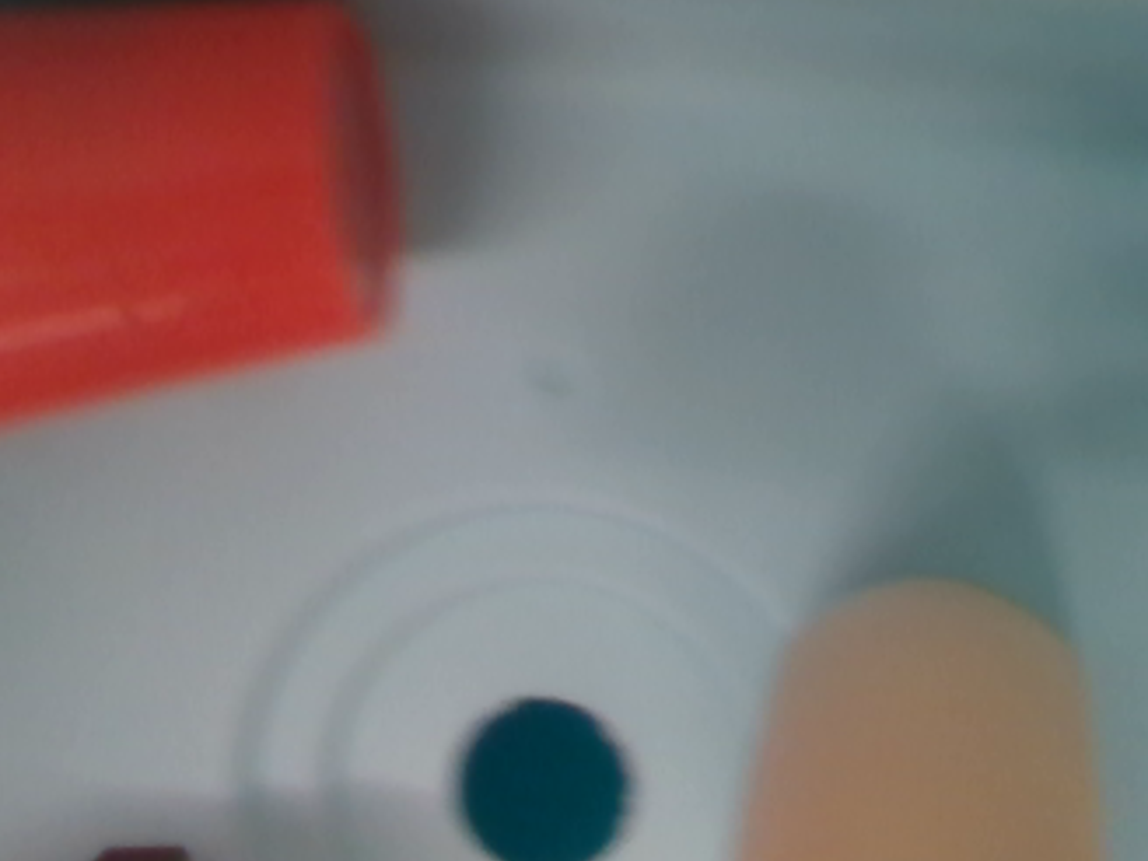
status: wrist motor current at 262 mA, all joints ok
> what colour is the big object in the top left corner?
it's bright red.
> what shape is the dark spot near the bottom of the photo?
it's round, like a circle.
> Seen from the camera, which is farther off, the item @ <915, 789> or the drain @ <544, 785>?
Farther: the drain
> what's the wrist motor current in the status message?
262 mA
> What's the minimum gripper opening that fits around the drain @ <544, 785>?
1.7 cm or so.
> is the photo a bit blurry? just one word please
yes
